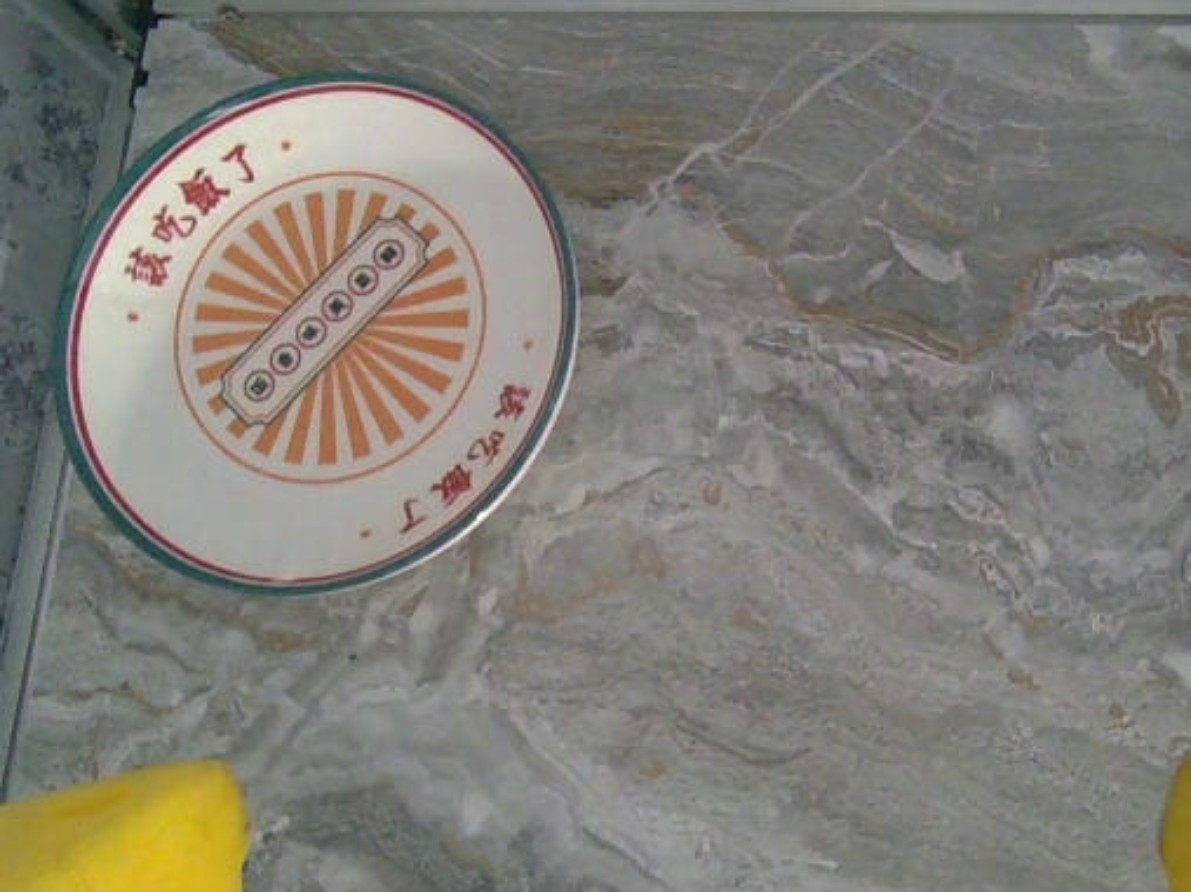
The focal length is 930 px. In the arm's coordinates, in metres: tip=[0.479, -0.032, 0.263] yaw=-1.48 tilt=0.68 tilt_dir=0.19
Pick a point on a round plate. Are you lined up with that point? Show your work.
Round plate: at (318, 311)
Where the gripper would land if lowered vertically: (756, 720)
Error right in the picture ≈ -0.166 m
Error up in the picture ≈ 0.154 m
Picture right, in the arm's axes = (cos(yaw), sin(yaw)) = (cos(-1.48), sin(-1.48)) = (0.091, -0.996)
Picture up, in the arm's axes = (-sin(yaw), cos(yaw)) = (0.996, 0.091)
Move = error right × picture right + error up × picture up = -0.166 × (0.091, -0.996) + 0.154 × (0.996, 0.091) = (0.138, 0.179) m
New position = tip + move = (0.479, -0.032) + (0.138, 0.179) = (0.617, 0.147) m
Distance to move = √(0.138² + 0.179²) = 0.226 m
Lined up (within 0.02 m)? 0.226 ≥ 0.02, so no
